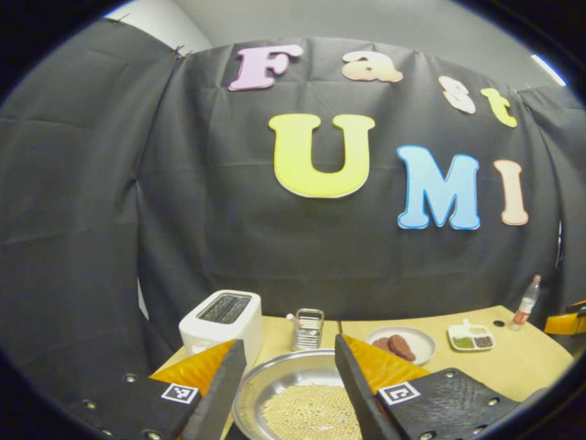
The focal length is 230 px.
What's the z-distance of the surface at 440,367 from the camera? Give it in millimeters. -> 349 millimeters
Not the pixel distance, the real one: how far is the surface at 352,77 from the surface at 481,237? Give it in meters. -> 0.843 meters
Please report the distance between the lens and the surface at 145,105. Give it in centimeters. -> 66.4 centimeters
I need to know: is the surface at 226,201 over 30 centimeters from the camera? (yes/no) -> yes
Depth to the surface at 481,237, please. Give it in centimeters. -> 63.7 centimeters
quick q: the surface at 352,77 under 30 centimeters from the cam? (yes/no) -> no
